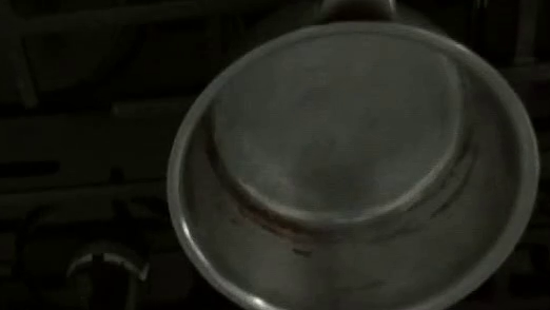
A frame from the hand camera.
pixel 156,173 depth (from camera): 46.4 cm
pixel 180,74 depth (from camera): 43.2 cm
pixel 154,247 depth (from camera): 48.8 cm
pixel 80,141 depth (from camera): 45.1 cm
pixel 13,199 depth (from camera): 46.2 cm
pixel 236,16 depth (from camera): 38.8 cm
